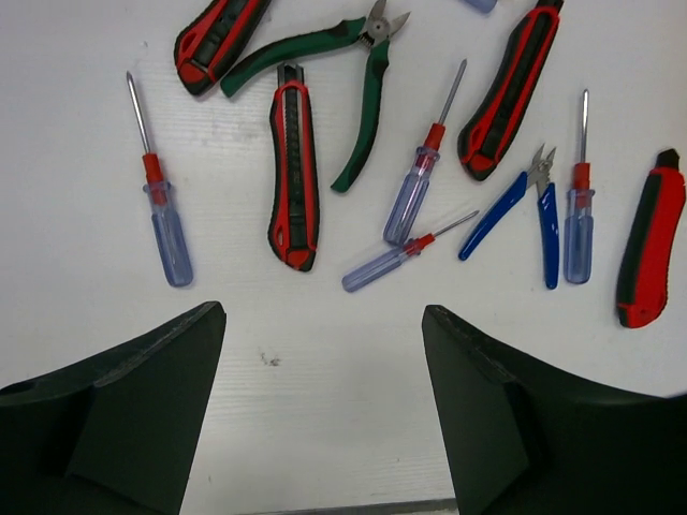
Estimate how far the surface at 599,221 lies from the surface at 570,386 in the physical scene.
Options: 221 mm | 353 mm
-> 353 mm
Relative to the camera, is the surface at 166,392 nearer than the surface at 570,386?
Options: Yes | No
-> No
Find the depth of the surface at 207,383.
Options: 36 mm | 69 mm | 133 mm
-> 133 mm
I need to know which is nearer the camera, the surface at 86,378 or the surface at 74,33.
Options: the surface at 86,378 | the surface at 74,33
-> the surface at 86,378
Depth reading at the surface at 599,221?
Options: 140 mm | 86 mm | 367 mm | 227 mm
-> 367 mm
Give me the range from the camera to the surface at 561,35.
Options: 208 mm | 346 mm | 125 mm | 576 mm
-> 346 mm
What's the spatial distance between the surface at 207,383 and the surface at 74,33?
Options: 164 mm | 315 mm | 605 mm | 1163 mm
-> 315 mm
